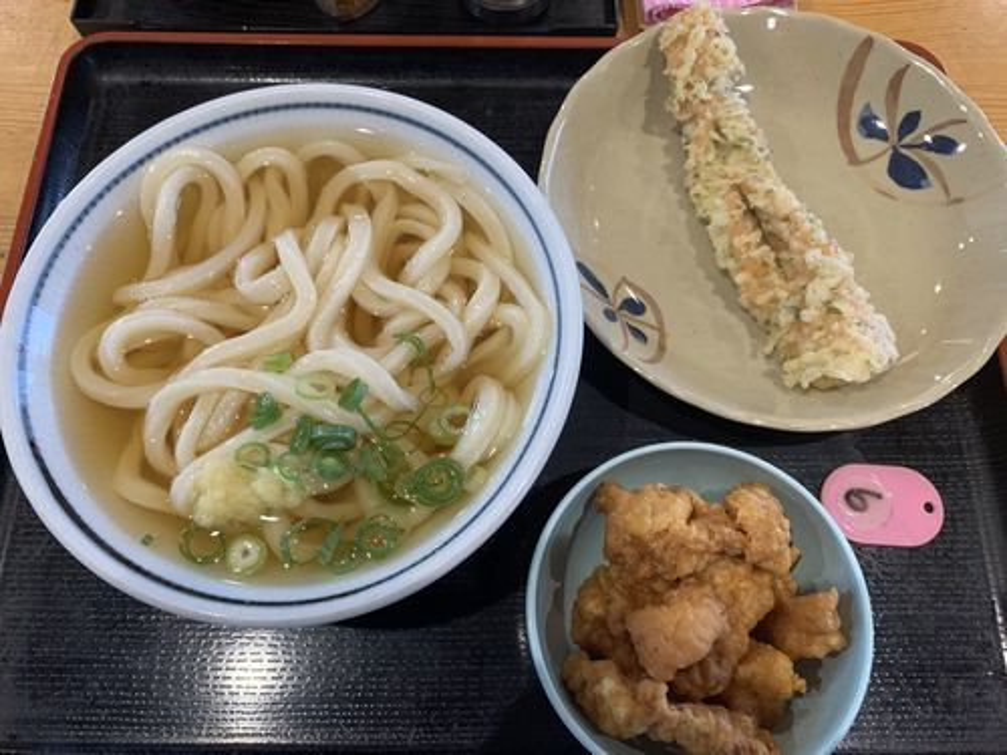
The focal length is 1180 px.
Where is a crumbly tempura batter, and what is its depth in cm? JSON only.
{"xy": [766, 220], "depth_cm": 46.4}
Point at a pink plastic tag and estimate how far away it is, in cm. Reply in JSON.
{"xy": [883, 504], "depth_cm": 41.8}
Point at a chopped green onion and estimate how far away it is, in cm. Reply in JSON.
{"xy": [434, 484], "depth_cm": 36.0}
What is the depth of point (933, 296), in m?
0.463
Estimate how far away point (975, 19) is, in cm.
53.0
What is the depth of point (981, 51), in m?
0.522
